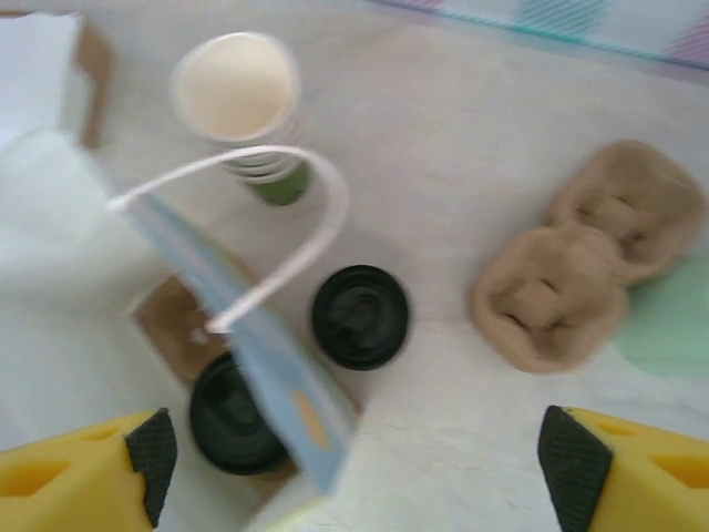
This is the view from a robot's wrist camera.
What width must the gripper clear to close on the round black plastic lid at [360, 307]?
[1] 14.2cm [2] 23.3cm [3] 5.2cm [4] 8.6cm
[4]
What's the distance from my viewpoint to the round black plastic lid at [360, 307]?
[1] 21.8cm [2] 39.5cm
[2]
